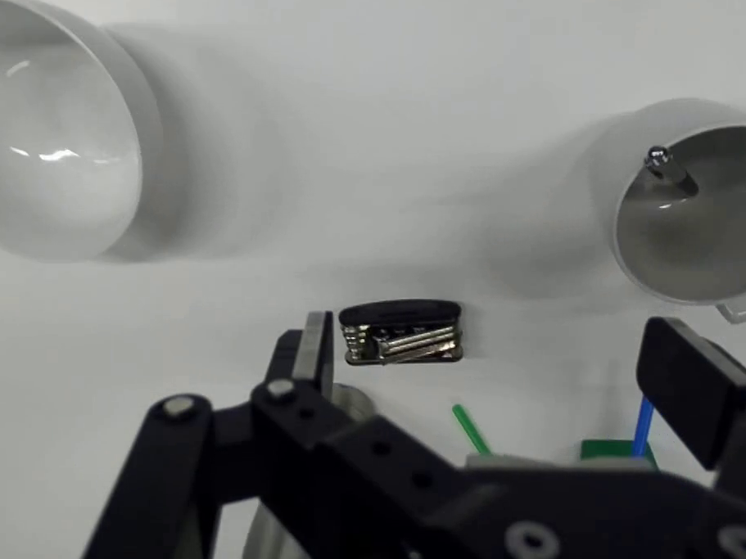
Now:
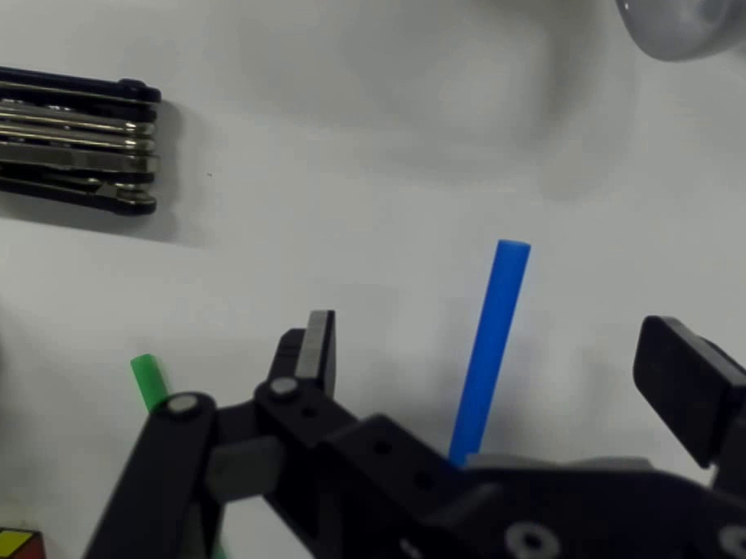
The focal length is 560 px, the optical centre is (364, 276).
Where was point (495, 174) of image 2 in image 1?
[627, 308]
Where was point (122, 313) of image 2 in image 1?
[442, 391]
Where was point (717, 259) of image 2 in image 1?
[743, 326]
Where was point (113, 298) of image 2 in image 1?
[436, 385]
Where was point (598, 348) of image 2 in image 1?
hidden
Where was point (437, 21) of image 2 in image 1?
[591, 252]
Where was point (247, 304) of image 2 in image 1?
[507, 378]
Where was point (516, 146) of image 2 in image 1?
[637, 296]
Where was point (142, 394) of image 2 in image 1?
[460, 424]
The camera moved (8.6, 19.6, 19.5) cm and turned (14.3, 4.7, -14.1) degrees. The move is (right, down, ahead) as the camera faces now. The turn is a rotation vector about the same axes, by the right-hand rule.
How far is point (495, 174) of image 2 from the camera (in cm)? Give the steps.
Match in image 1: (627, 308)
Lens distortion: small
With the camera's turn undone = (627, 308) rotated by (-14.3, -4.7, 14.1) degrees = (554, 509)
Parallax in y = 509 - 174 = 335 px
Pixels from centre = 509 - 276 = 233 px
Depth = (focal length × move down - pixels from centre × move ahead) / parallax = (560 × 19.6 - 233 × 19.5) / 335 = (10976 - 4543.5) / 335 = 6432.5 / 335 = 19.2 cm
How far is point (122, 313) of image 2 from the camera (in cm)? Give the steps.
Match in image 1: (442, 391)
Lens distortion: small
With the camera's turn undone = (442, 391) rotated by (-14.3, -4.7, 14.1) degrees = (350, 557)
Parallax in y = 557 - 313 = 244 px
Pixels from centre = 557 - 276 = 281 px
Depth = (focal length × move down - pixels from centre × move ahead) / parallax = (560 × 19.6 - 281 × 19.5) / 244 = (10976 - 5479.5) / 244 = 5496.5 / 244 = 22.5 cm
